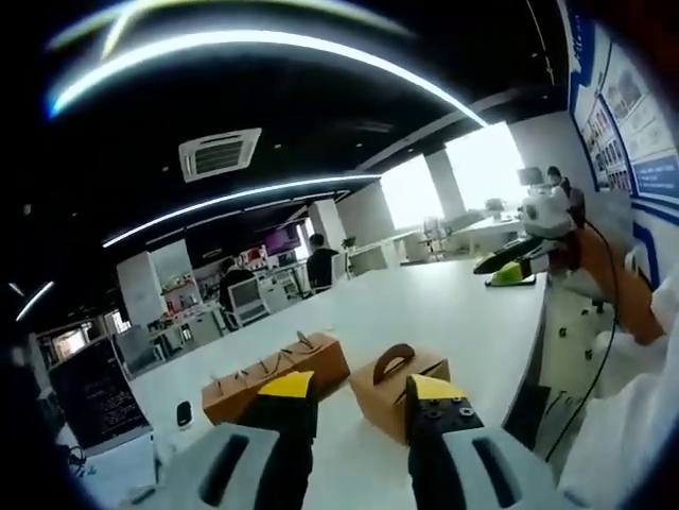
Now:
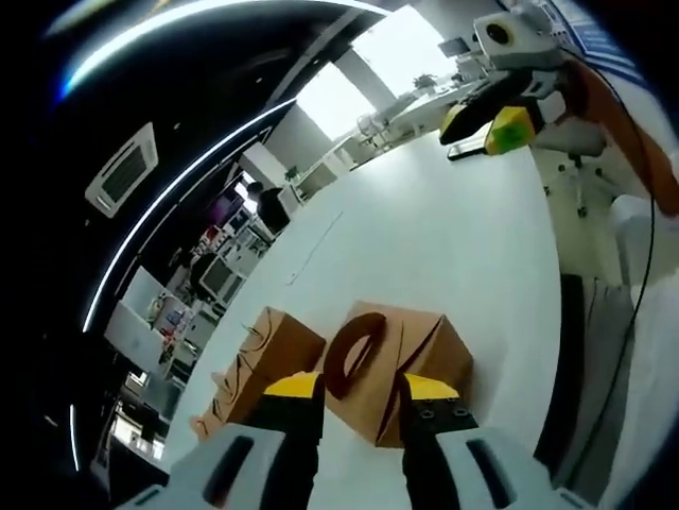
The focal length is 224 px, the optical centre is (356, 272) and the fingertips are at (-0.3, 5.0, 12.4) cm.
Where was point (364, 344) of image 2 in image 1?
[398, 362]
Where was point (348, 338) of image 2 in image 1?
[390, 355]
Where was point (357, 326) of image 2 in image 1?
[397, 351]
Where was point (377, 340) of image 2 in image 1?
[406, 362]
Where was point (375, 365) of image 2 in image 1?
[401, 375]
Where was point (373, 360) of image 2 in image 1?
[401, 372]
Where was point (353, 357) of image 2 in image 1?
[390, 366]
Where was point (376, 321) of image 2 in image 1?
[409, 352]
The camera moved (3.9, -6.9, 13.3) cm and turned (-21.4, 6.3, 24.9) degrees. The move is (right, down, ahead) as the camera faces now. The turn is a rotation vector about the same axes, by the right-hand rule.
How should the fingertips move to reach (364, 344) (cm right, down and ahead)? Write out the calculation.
Match in image 1: (398, 362)
Lens distortion: small
Without the rotation = (398, 362) rotated by (21.4, -6.3, -24.9) degrees = (386, 257)
Disparity in y = 257 − 344 = -87 px
Pixels from centre = 257 − 272 = -15 px
Depth = (focal length × move down − pixels from centre × move ahead) ÷ disparity = (224 × (-6.9) − (-15) × 13.3) ÷ (-87) = (-1545.6 − (-199.5)) ÷ (-87) = -1346.1 ÷ (-87) = 15.5 cm
Right of the camera ≈ 0.6 cm
Down from the camera ≈ 5.2 cm
From the fingertips = (right, down, depth) − fingertips = (0.6, 5.2, 15.5) − (-0.3, 5.0, 12.4) = (0.9, 0.2, 3.1) cm
Would the fingertips close on that exact spot? no
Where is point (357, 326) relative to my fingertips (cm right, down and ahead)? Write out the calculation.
Match in image 1: (397, 351)
Lens distortion: small
Without the rotation = (397, 351) rotated by (21.4, -6.3, -24.9) degrees = (381, 248)
Disparity in y = 248 − 326 = -78 px
Pixels from centre = 248 − 272 = -24 px
Depth = (focal length × move down − pixels from centre × move ahead) ÷ disparity = (224 × (-6.9) − (-24) × 13.3) ÷ (-78) = (-1545.6 − (-319.2)) ÷ (-78) = -1226.4 ÷ (-78) = 15.7 cm
Right of the camera = (x − centre x) × depth ÷ focal length = (357 − 356) × 15.7 ÷ 224 = 0.1 cm
Down from the camera = (y − centre y) × depth ÷ focal length = (326 − 272) × 15.7 ÷ 224 = 3.8 cm
From the fingertips = (right, down, depth) − fingertips = (0.1, 3.8, 15.7) − (-0.3, 5.0, 12.4) = (0.4, -1.2, 3.3) cm
Would the fingertips close on that exact spot? no
